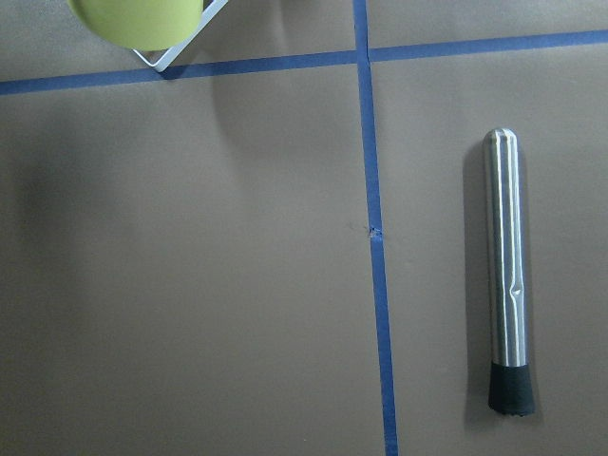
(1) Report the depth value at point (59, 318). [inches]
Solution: It's 13.7 inches away.
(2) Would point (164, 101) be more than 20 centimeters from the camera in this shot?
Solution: yep
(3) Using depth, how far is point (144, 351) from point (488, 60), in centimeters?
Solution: Roughly 34.9 centimeters.
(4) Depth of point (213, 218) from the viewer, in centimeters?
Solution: About 34.4 centimeters.
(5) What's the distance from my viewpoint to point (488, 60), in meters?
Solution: 0.335 meters from the camera.
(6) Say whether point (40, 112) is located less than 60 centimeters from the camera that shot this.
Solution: yep
